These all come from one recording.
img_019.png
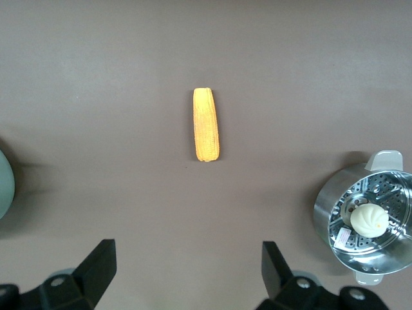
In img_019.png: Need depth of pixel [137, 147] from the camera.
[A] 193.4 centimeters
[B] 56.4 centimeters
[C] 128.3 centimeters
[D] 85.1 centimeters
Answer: B
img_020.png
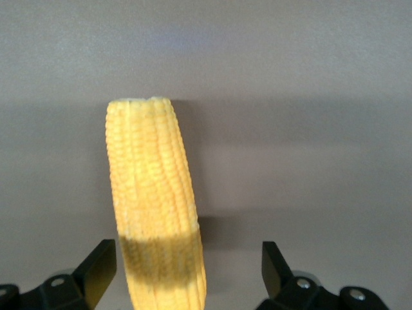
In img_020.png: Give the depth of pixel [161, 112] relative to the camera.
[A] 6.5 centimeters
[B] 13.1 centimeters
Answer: B
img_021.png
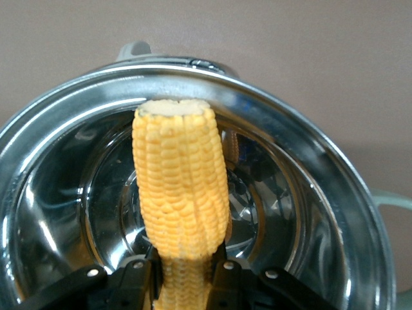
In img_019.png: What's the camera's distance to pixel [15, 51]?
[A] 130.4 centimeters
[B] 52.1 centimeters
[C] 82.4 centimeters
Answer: B
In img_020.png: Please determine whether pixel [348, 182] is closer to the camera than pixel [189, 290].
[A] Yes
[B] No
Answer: B
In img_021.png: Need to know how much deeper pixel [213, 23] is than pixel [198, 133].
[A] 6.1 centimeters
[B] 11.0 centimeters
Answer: B
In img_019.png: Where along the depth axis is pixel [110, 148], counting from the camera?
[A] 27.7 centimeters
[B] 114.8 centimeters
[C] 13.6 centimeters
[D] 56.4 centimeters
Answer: D
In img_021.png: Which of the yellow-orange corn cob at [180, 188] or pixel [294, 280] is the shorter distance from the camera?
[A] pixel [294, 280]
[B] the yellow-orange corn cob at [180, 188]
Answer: A
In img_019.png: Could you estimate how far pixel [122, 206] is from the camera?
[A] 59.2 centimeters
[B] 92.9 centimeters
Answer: A
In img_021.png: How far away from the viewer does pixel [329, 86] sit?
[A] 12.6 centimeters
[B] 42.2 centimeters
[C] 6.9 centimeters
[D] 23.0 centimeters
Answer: D
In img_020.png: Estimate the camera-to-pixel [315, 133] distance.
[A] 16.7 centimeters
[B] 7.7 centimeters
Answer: A
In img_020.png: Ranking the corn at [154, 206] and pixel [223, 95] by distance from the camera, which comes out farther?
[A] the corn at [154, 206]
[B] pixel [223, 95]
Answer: B
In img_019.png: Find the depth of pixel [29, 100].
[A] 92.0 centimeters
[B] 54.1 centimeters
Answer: B
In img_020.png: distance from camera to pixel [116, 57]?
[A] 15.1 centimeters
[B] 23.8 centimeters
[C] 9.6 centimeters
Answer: A
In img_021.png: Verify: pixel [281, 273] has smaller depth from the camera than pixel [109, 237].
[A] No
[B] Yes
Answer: B
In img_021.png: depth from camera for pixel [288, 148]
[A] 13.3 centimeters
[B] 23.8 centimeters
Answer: A
